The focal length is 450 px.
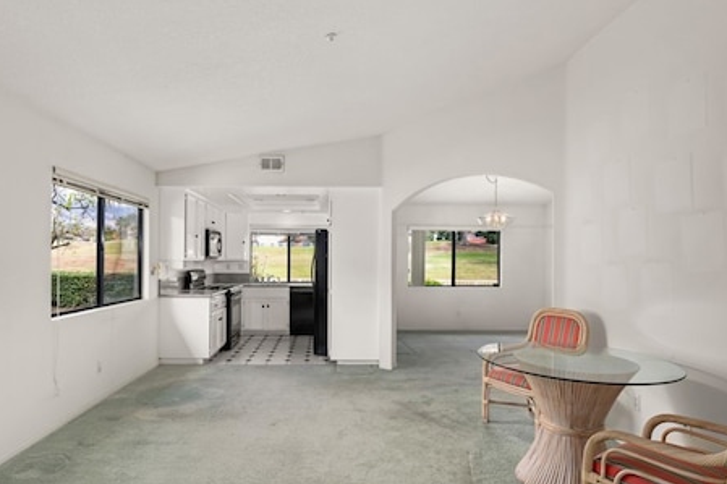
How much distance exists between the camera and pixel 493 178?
6.85m

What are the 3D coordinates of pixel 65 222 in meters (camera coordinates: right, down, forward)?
(-2.45, -0.16, 3.49)

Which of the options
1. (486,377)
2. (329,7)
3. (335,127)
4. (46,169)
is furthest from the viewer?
(335,127)

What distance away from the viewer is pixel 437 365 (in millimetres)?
5601

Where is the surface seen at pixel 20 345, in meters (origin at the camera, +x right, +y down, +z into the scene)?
(-2.31, 0.70, 2.79)

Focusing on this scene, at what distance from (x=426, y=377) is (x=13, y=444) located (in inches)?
147

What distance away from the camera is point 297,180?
5263mm

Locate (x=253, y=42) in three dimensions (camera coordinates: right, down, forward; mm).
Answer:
(-642, -1133, 2577)

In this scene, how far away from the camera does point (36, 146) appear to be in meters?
3.01

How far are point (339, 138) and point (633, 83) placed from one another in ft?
9.28

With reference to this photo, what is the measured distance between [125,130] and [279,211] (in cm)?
424

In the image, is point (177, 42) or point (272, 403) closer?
point (177, 42)

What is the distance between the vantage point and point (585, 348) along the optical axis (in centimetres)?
353

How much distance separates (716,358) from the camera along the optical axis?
2.60 metres

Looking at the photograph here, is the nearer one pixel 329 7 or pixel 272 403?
pixel 329 7

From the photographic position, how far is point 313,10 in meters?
2.38

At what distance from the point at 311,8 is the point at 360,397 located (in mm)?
3264

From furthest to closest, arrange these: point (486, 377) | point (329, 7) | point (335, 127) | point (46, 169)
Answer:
point (335, 127)
point (486, 377)
point (46, 169)
point (329, 7)

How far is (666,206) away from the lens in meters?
3.03

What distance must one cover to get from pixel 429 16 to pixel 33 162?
280 centimetres

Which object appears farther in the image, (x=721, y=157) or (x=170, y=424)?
(x=170, y=424)

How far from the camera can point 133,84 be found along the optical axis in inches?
111

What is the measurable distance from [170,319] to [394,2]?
435 centimetres
